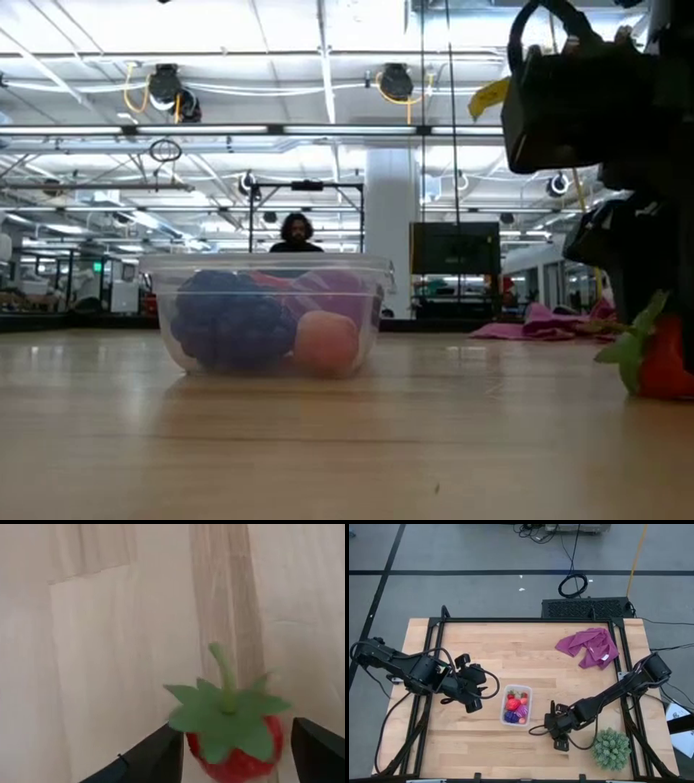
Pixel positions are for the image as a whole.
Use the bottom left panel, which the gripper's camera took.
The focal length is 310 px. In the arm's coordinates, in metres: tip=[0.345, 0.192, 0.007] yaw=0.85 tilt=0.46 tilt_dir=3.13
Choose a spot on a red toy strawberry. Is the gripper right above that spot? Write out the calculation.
Red toy strawberry: pixel (230, 741)
Where the gripper would land: (236, 730)
Error right in the picture ≈ 0.001 m
Error up in the picture ≈ 0.000 m
Picture right, in the arm's axes = (cos(yaw), sin(yaw)) = (cos(0.85), sin(0.85)) = (0.660, 0.751)
Picture up, in the arm's axes = (-sin(yaw), cos(yaw)) = (-0.751, 0.660)
Move = error right × picture right + error up × picture up = 0.001 × (0.660, 0.751) + 0.000 × (-0.751, 0.660) = (0.001, 0.001) m
Target = tip + move = (0.345, 0.192) + (0.001, 0.001) = (0.346, 0.193) m
Length of the move = √(0.001² + 0.001²) = 0.001 m
Lined up (within 0.02 m)? 0.001 < 0.02, so yes
